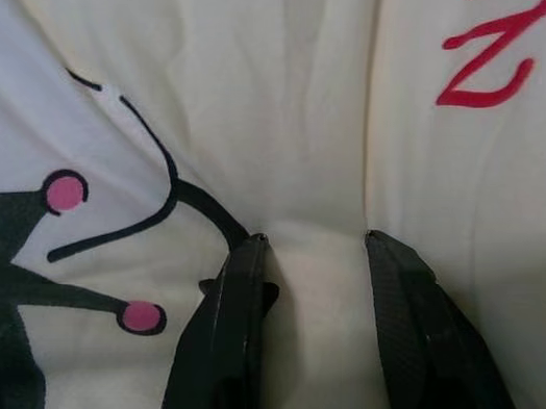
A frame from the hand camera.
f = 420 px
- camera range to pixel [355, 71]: 4 inches
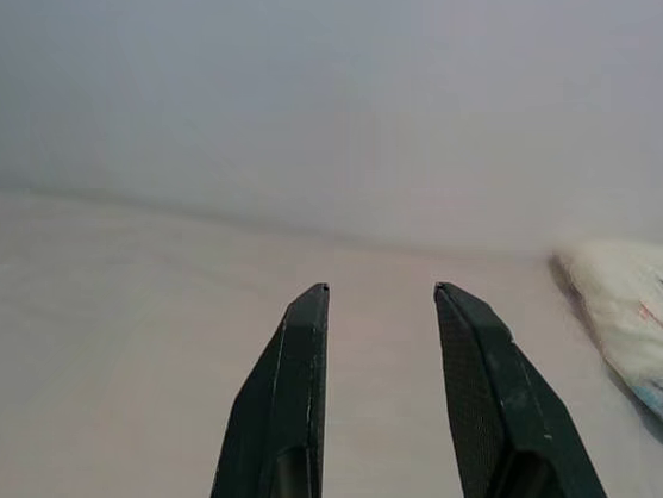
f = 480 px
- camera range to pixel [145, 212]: 35 inches
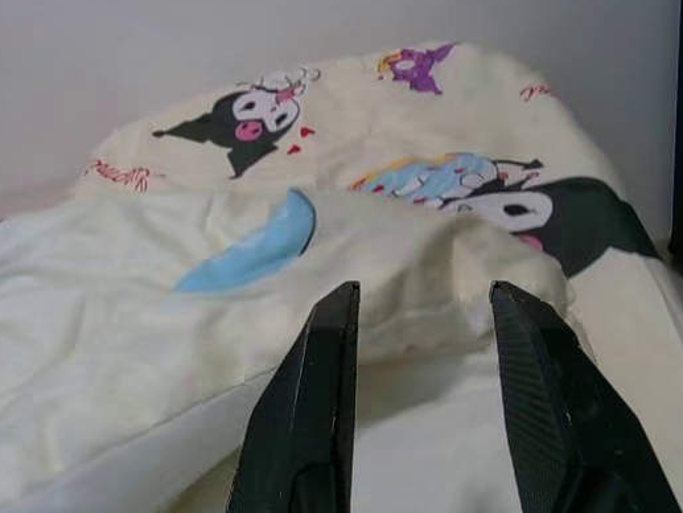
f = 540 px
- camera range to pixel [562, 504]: 3 inches
